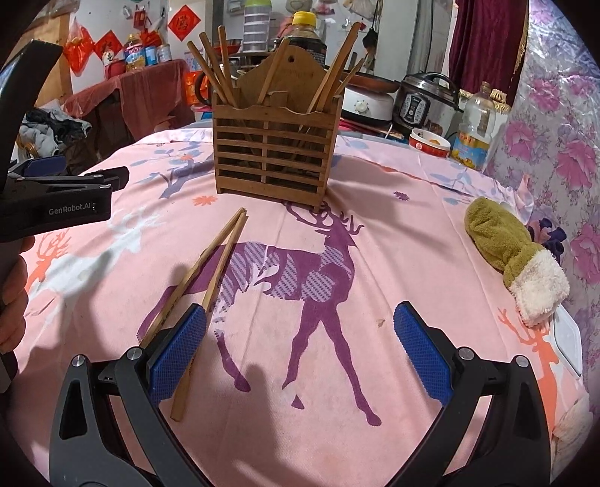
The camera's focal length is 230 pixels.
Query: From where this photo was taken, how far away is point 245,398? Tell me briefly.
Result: Close to 113 mm.
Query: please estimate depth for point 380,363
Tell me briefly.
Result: 135 mm or so.
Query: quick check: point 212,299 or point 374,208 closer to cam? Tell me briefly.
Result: Point 212,299 is nearer.
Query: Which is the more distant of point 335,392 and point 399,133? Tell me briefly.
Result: It's point 399,133.
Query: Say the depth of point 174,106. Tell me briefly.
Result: I'd say 1579 mm.
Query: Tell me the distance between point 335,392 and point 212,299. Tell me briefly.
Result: I'd say 112 mm.
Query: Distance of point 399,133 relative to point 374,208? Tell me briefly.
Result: About 639 mm.
